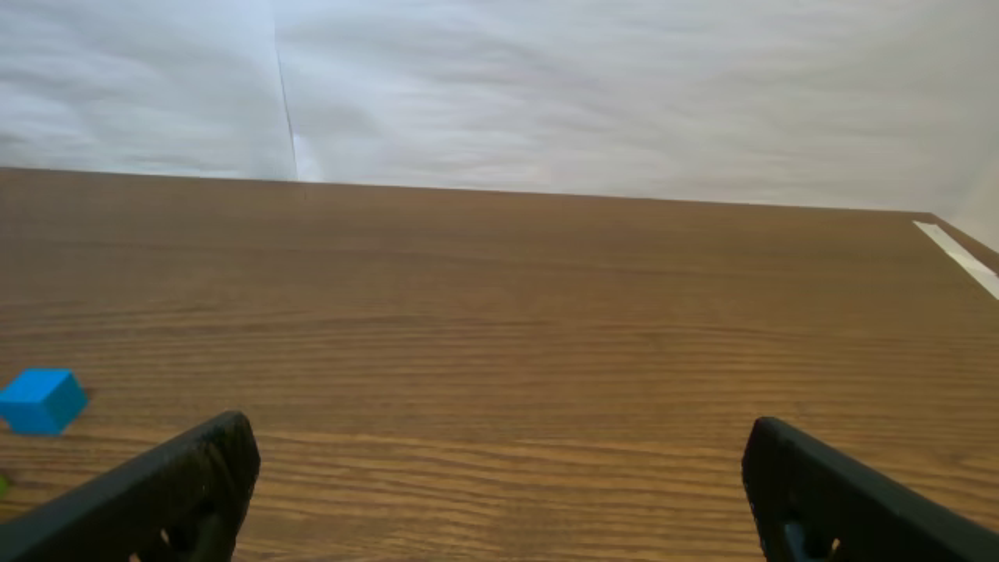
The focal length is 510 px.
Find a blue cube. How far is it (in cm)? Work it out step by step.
Position in the image: (39, 400)
Edges: (44, 369), (44, 434)
Apparent size = 434 − 369 = 65 px
Physical size ≈ 3.8 cm
Distance = focal length × physical size / apparent size = 510 × 3.8 / 65 = 29.8 cm
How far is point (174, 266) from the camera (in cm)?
46.2
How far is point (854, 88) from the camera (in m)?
0.574
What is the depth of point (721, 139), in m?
0.609
